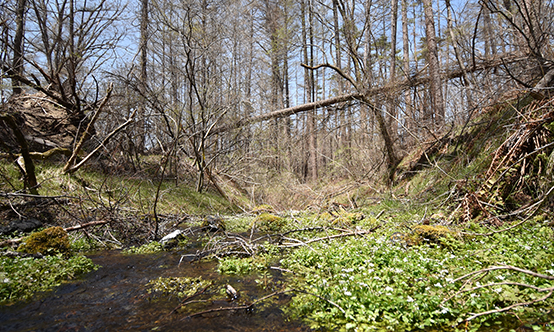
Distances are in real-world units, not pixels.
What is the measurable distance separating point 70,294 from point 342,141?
1621cm

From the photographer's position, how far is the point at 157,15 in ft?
40.0

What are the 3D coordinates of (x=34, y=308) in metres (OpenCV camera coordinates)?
(-2.36, 1.40, 3.18)

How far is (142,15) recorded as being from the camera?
13768 mm

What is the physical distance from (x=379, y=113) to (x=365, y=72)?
127 cm

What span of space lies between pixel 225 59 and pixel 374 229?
12.8 meters

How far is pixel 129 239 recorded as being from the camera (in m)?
6.72

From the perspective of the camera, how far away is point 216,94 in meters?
13.4

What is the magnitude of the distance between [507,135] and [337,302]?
5312 mm

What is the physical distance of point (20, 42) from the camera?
10.1 meters

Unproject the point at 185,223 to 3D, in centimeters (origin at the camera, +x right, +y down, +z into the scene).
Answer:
(-237, 153, 836)

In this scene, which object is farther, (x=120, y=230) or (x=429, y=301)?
(x=120, y=230)

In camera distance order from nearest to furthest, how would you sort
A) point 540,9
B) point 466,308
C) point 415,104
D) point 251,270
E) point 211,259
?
point 466,308 → point 251,270 → point 211,259 → point 540,9 → point 415,104

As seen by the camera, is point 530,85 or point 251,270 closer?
point 251,270

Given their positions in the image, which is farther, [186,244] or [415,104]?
[415,104]

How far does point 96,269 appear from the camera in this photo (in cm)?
461

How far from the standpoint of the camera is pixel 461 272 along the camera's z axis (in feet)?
9.86

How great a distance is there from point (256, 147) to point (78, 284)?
1141cm

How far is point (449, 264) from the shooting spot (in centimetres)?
331

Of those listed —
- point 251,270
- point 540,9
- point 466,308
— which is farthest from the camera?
point 540,9

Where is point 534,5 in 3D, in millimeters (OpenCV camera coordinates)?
(5711, -3541, 6662)

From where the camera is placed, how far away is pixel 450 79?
9.72 metres

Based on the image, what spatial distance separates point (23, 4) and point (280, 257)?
10.9 m
